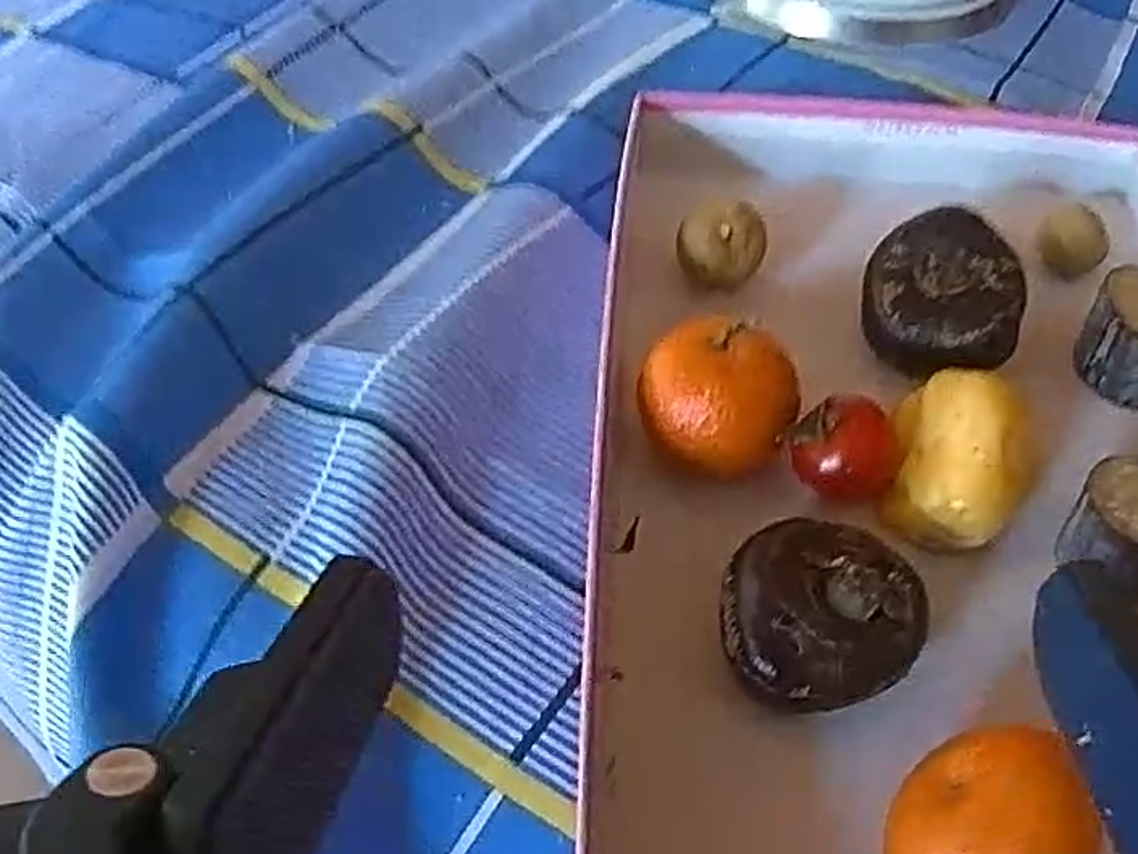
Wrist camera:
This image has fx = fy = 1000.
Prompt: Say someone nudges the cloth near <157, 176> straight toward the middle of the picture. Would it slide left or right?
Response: right

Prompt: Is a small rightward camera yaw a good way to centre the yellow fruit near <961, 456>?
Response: yes

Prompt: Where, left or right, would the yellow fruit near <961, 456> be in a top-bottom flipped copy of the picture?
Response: right

